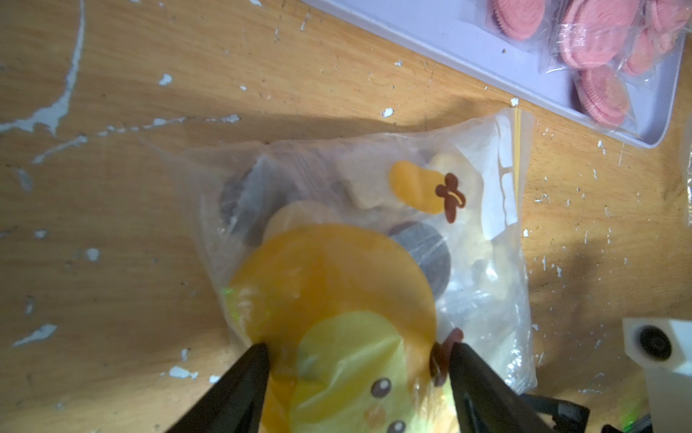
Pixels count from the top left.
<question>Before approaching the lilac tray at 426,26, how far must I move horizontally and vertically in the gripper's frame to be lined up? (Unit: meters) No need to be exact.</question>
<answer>Shift 0.04 meters to the right and 0.12 meters up.</answer>
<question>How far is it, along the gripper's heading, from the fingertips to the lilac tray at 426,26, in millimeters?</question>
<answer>It's 99 millimeters.</answer>
